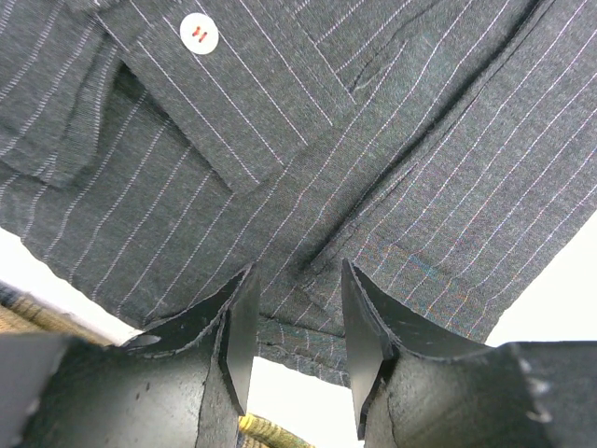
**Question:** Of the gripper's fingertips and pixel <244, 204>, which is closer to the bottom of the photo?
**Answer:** the gripper's fingertips

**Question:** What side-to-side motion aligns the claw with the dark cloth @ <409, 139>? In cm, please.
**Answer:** right 4.2 centimeters

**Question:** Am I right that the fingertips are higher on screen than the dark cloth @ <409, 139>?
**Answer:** no

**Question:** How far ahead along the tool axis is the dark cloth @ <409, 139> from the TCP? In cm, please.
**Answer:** 3.3 centimeters

